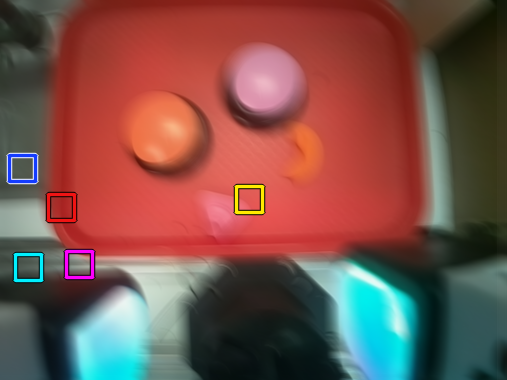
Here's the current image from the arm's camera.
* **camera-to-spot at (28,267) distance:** 0.271 metres
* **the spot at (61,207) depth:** 0.258 metres
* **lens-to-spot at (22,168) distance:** 0.275 metres
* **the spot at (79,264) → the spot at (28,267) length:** 0.061 metres
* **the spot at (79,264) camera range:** 0.273 metres
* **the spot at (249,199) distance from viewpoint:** 0.276 metres
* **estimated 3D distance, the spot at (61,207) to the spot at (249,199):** 0.193 metres
